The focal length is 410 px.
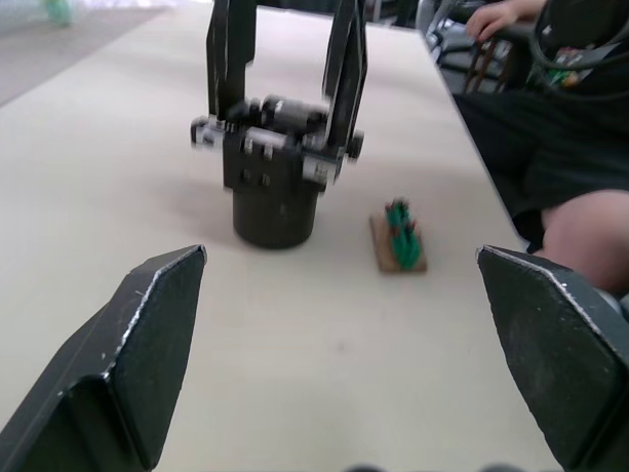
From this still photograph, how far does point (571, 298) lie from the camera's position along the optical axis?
0.070 m

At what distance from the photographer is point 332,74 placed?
16.9 centimetres

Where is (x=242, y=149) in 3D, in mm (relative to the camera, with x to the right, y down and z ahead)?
(-33, -40, 184)

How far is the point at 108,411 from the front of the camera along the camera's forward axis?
2.34 inches

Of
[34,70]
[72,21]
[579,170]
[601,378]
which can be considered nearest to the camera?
[601,378]

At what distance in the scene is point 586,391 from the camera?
0.065 m

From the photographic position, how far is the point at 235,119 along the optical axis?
0.202m

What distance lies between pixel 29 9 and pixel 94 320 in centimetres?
53.8

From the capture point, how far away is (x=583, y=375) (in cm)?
6.6

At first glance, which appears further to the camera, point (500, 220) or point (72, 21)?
point (72, 21)

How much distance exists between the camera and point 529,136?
89.5 cm

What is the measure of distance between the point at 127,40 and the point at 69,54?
0.255 feet

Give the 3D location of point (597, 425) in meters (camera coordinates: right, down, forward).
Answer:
(0.045, 0.030, 0.064)

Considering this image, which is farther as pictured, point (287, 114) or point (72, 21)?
point (72, 21)

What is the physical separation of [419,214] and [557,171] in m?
0.749

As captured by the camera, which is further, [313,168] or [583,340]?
[313,168]

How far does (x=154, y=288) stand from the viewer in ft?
0.235

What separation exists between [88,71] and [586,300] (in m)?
0.449

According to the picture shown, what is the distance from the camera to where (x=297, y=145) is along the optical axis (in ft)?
0.622

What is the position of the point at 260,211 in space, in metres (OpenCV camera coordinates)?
(-0.028, -0.012, 0.207)

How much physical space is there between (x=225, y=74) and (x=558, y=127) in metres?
0.935

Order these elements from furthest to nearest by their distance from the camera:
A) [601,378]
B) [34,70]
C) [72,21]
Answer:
[72,21] → [34,70] → [601,378]

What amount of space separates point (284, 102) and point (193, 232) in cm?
8.9
